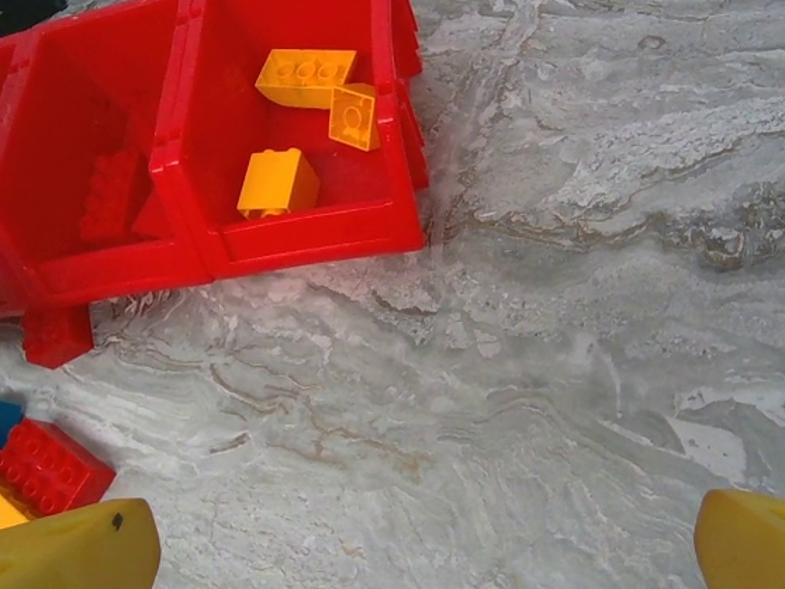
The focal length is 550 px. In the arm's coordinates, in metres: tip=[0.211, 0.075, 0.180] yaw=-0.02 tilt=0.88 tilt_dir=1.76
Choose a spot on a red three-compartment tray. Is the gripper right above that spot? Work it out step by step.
Red three-compartment tray: pixel (130, 94)
Spot straight below the gripper: (524, 540)
Gap right in the image: about -0.246 m
Gap up in the image: about 0.299 m
Image right, in the arm's axes = (cos(yaw), sin(yaw)) = (cos(-0.02), sin(-0.02)) = (1.000, -0.020)
Image up, in the arm's axes = (-sin(yaw), cos(yaw)) = (0.020, 1.000)
Move = gap right * image right + gap up * image up = -0.246 * (1.000, -0.020) + 0.299 * (0.020, 1.000) = (-0.240, 0.304) m
Goal = tip + move = (0.211, 0.075) + (-0.240, 0.304) = (-0.029, 0.379) m
Distance to move = sqrt((-0.240)^2 + 0.304^2) = 0.387 m
Lined up (within 0.02 m)? 0.387 >= 0.02, so no
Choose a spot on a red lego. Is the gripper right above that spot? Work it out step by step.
Red lego: pixel (55, 474)
Spot straight below the gripper: (524, 540)
Gap right in the image: about -0.245 m
Gap up in the image: about 0.038 m
Image right, in the arm's axes = (cos(yaw), sin(yaw)) = (cos(-0.02), sin(-0.02)) = (1.000, -0.020)
Image up, in the arm's axes = (-sin(yaw), cos(yaw)) = (0.020, 1.000)
Move = gap right * image right + gap up * image up = -0.245 * (1.000, -0.020) + 0.038 * (0.020, 1.000) = (-0.244, 0.043) m
Goal = tip + move = (0.211, 0.075) + (-0.244, 0.043) = (-0.033, 0.118) m
Distance to move = sqrt((-0.244)^2 + 0.043^2) = 0.248 m
Lined up (within 0.02 m)? 0.248 >= 0.02, so no
